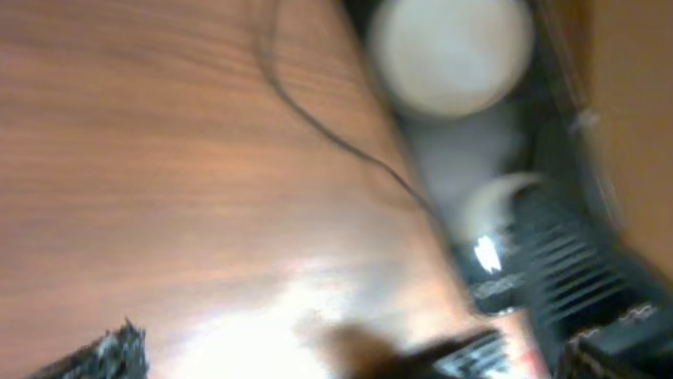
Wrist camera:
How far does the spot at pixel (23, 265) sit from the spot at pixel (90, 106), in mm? 115
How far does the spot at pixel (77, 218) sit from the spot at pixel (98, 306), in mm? 65
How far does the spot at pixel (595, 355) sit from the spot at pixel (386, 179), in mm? 428
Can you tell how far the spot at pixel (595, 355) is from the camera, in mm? 84
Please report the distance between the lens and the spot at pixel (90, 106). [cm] 31.7
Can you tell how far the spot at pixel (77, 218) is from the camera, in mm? 312
